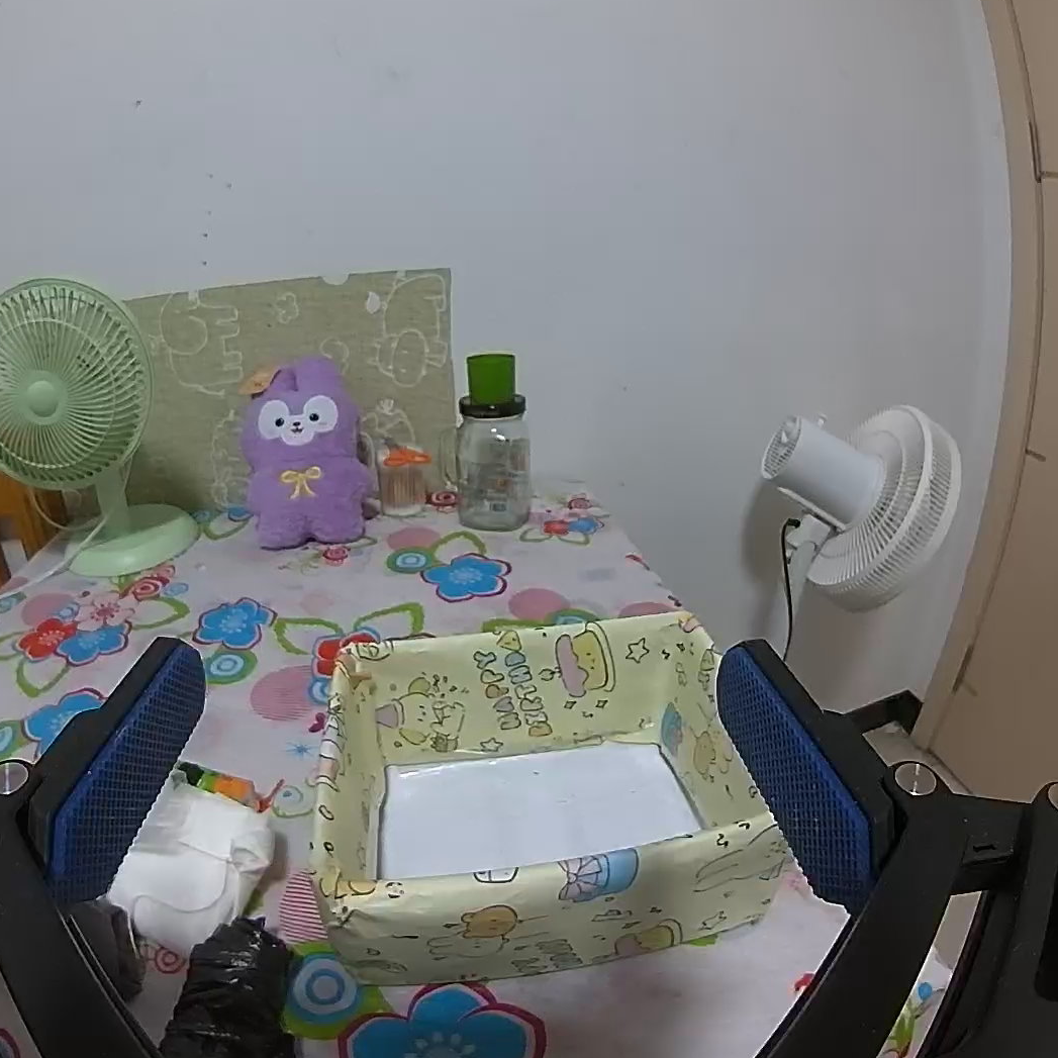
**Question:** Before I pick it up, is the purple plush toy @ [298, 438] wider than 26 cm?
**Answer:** No.

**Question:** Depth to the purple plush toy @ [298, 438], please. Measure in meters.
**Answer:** Its depth is about 0.664 m.

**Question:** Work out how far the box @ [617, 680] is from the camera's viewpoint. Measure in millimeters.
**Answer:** I'd estimate 327 mm.

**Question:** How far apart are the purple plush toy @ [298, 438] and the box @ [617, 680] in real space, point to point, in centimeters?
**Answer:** I get 45.4 cm.

